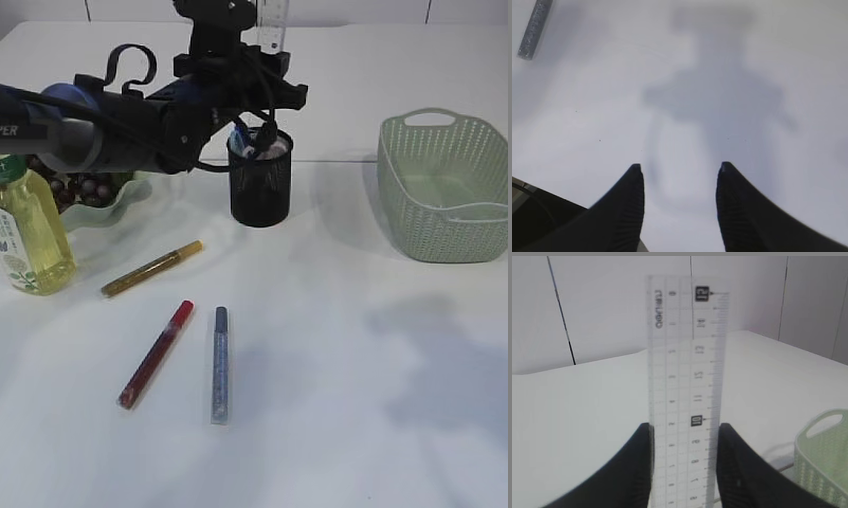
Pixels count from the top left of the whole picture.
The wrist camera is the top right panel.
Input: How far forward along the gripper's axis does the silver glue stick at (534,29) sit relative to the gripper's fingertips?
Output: approximately 0.246 m
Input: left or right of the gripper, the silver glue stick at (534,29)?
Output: left
